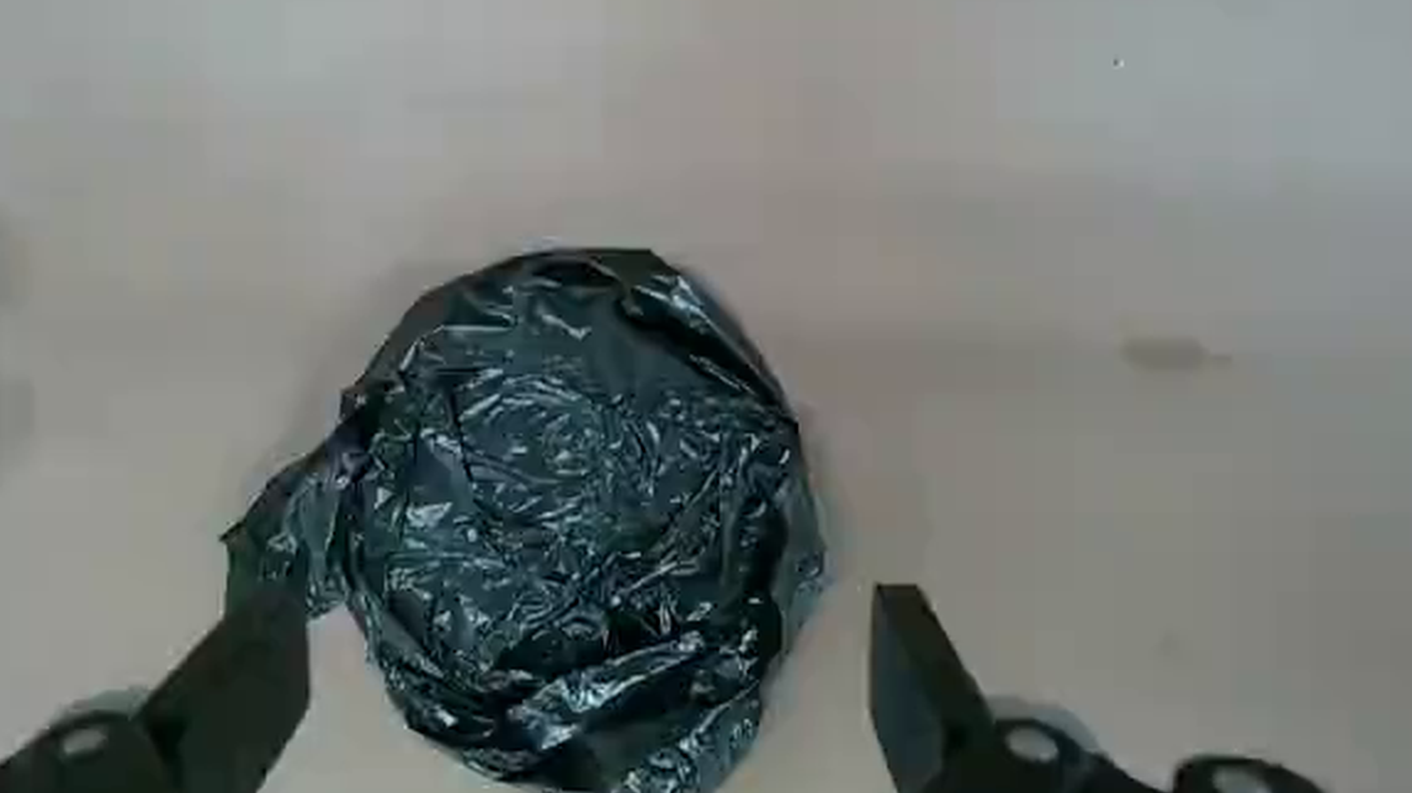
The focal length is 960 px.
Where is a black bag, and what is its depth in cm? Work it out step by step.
Position in the image: (555, 508)
Edges: (420, 733), (726, 312)
Size in pixels = √((726 - 420)² + (733 - 312)²) = 520 px
Physical size ≈ 35.9 cm
Depth = focal length · physical size / size in pixels = 960 · 35.9 / 520 = 66.3 cm
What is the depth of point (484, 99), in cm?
59.5
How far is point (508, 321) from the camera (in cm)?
53.8
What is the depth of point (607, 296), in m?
0.581
